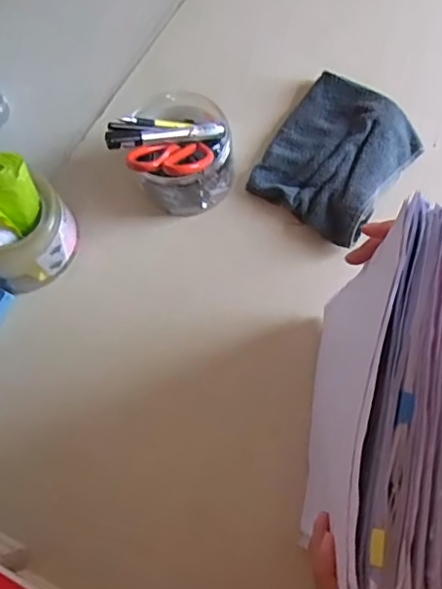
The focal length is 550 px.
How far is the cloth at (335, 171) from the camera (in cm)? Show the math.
Edge pixels: (388, 97), (297, 219)
True size ≈ 18.5 cm
Apparent size = √((388 - 297)² + (219 - 97)²) = 152 px
Depth = focal length · true size / apparent size = 550 · 18.5 / 152 = 66.9 cm
